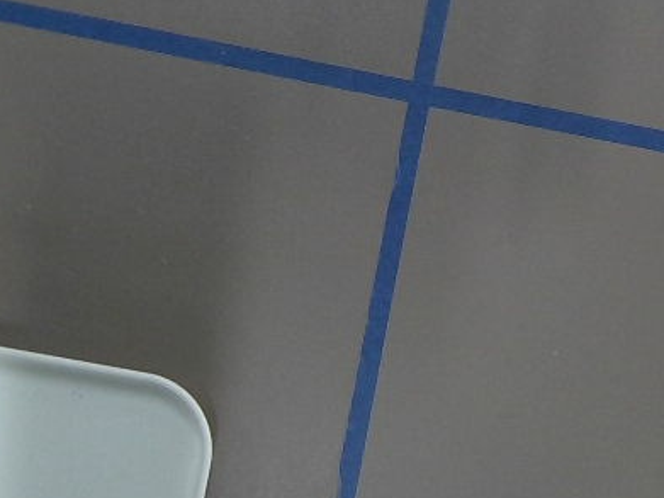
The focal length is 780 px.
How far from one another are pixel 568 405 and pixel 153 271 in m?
0.20

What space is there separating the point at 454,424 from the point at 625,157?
149mm

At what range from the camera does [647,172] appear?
36.5 cm

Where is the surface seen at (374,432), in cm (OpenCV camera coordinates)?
(2.0, 8.6, 36.4)

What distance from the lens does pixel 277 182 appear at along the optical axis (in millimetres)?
363

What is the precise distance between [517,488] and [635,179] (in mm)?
156

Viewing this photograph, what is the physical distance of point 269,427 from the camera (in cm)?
36.3

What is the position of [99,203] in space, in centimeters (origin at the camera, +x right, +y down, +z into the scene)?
(-10.6, -2.1, 36.2)

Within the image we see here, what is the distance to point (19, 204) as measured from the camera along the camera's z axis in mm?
361

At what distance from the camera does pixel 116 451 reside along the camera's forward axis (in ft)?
1.18

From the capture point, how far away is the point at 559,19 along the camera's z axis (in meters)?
0.36

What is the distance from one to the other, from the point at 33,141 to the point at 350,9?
156mm

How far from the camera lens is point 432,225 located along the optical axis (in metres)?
0.36

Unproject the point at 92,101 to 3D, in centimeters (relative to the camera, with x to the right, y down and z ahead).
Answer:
(-10.8, -6.7, 36.1)

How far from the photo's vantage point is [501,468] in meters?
0.36

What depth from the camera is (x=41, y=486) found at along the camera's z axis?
1.176 feet

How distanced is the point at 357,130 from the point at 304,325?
94mm

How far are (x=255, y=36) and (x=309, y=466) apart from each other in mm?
200
